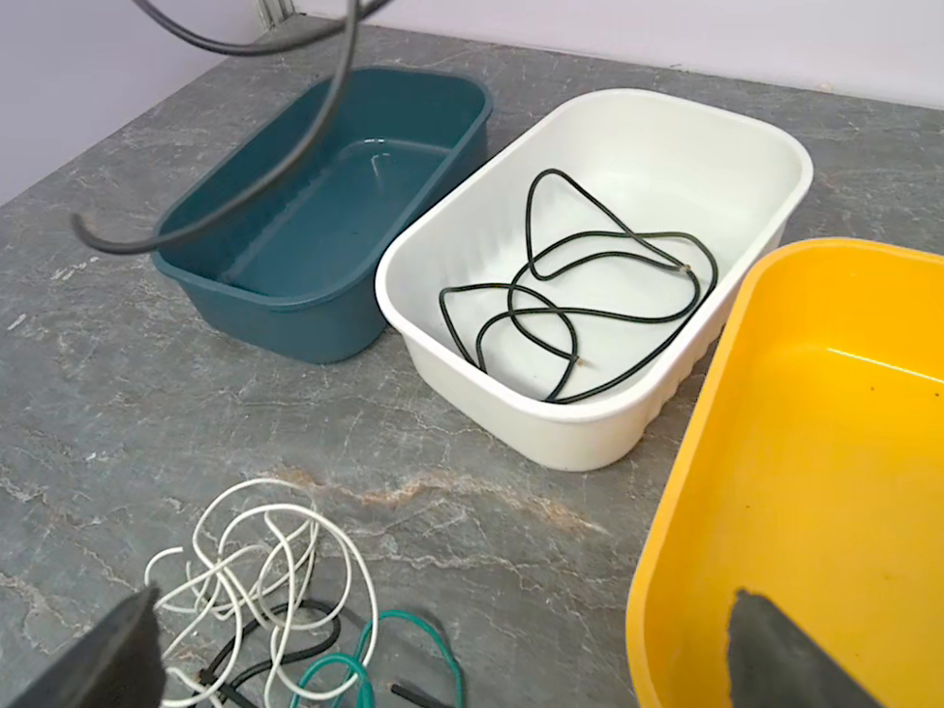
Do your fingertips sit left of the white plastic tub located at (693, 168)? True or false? True.
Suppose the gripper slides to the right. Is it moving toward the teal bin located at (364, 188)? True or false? False.
